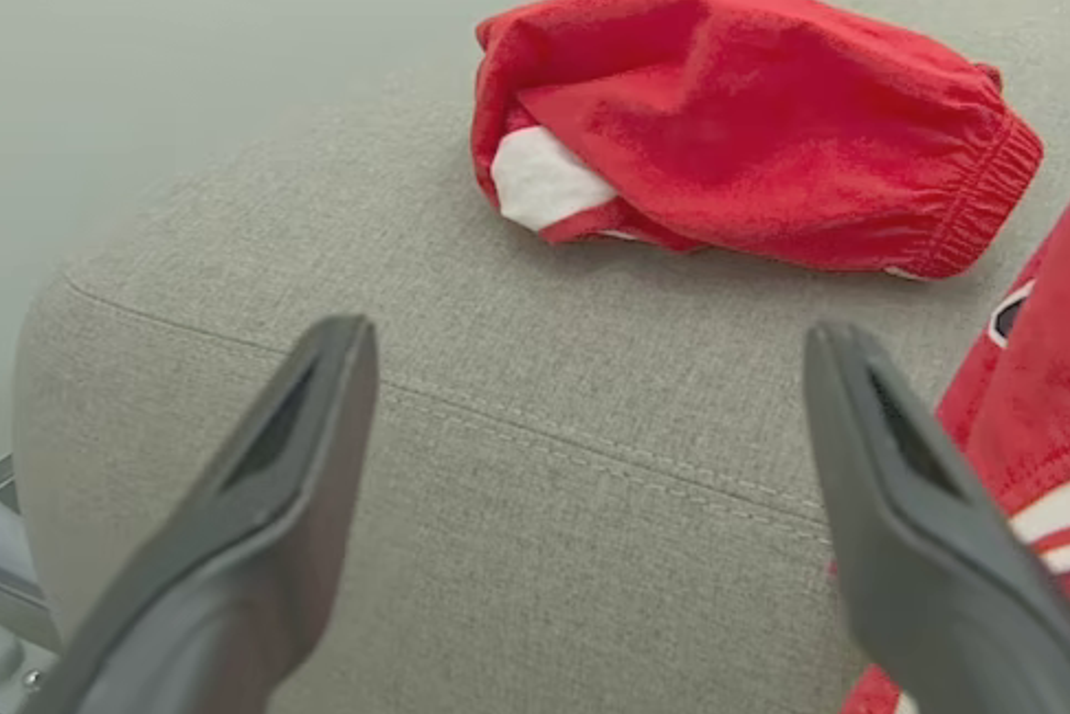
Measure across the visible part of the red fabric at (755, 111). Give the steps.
True size: about 18.3 cm
Edges: (476, 82), (1038, 141)
Size in pixels = sqrt((1038 - 476)^2 + (141 - 82)^2) = 565 px
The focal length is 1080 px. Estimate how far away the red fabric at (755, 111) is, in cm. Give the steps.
Distance from the camera = focal length * true size / size in pixels = 1080 * 18.3 / 565 = 35.0 cm
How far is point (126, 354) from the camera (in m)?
0.42
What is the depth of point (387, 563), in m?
0.36
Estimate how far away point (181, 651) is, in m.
0.07
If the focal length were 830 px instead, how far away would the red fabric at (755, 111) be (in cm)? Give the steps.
Distance from the camera = focal length * true size / size in pixels = 830 * 18.3 / 565 = 26.9 cm
